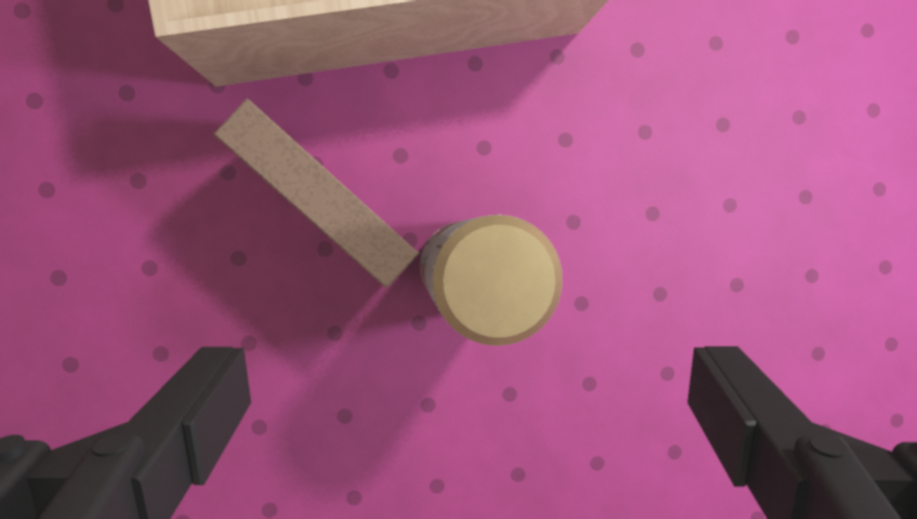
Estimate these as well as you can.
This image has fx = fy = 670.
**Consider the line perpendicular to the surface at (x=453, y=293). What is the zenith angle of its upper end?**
approx. 0°

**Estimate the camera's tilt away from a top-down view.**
approx. 6°

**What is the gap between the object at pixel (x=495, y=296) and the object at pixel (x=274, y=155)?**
approx. 0.5 centimeters

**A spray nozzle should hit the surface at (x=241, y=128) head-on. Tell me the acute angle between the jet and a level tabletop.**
approx. 90°

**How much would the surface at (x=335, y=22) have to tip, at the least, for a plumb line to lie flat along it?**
approx. 0°

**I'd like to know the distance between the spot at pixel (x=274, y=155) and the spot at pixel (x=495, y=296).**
approx. 12.6 centimeters

